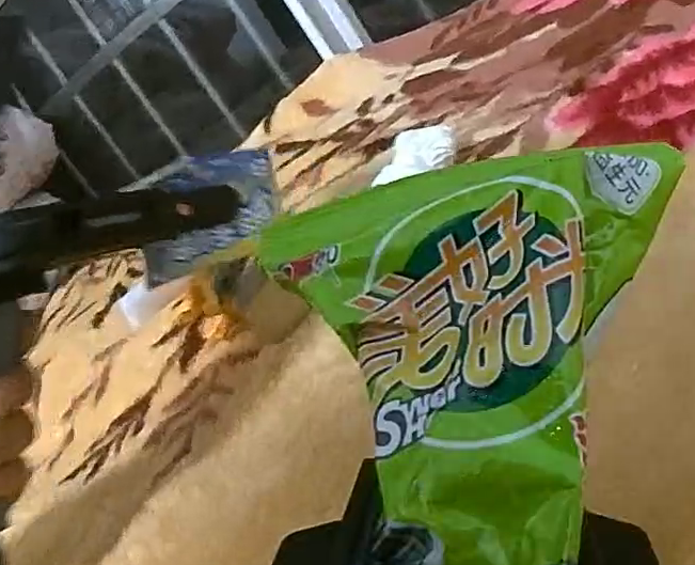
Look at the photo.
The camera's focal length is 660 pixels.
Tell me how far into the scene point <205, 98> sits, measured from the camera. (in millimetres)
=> 939 mm
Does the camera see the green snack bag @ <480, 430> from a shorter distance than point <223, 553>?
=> Yes
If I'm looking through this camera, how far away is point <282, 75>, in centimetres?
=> 89.0 cm
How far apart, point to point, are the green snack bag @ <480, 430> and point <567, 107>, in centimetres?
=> 32.6 cm
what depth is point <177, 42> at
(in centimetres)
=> 89.0 cm
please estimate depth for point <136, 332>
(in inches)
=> 19.9 in
